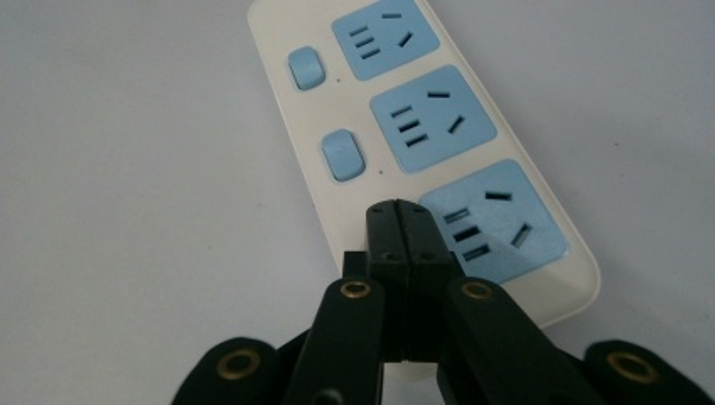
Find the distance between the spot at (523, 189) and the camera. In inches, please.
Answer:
Around 4.4 inches.
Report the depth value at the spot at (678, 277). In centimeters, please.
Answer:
Around 12.3 centimeters.
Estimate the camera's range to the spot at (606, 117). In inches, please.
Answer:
Around 5.7 inches.
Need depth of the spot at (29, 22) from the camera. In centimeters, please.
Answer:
Around 23.2 centimeters.
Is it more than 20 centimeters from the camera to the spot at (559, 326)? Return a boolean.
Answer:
False
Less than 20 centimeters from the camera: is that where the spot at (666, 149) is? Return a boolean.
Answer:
True
